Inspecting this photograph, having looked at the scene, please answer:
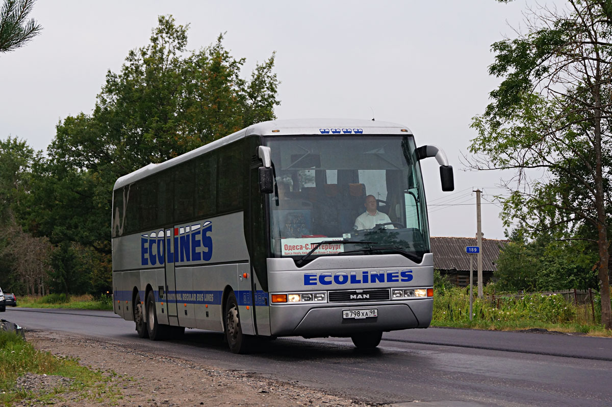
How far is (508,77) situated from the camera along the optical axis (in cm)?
2191

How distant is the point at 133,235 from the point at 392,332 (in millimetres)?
6783

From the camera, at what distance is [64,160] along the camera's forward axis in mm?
53656

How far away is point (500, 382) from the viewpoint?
10.0 metres

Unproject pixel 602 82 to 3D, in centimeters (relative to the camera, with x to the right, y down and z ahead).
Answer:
(774, -314, 2228)

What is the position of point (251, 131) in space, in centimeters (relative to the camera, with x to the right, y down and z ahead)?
(-87, -116, 1372)

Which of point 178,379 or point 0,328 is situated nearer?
point 178,379

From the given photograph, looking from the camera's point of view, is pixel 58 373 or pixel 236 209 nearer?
pixel 58 373

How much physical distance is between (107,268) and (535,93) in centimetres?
4519

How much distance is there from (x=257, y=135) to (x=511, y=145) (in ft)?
39.1

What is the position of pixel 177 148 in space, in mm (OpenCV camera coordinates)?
(-7272, -3123, 48406)

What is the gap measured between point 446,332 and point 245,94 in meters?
33.4

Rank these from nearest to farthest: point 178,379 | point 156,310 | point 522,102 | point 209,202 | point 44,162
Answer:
point 178,379
point 209,202
point 156,310
point 522,102
point 44,162

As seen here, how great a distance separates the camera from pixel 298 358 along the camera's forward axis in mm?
13750

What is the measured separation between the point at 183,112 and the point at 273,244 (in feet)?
125

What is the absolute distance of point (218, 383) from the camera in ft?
32.6

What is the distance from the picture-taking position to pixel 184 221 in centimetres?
1678

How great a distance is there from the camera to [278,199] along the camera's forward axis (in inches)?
511

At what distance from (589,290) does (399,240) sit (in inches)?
585

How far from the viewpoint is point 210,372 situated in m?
11.2

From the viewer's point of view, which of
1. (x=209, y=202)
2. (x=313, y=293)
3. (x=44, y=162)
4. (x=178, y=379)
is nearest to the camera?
(x=178, y=379)

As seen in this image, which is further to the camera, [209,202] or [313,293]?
[209,202]

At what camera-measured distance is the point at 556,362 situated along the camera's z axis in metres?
12.1
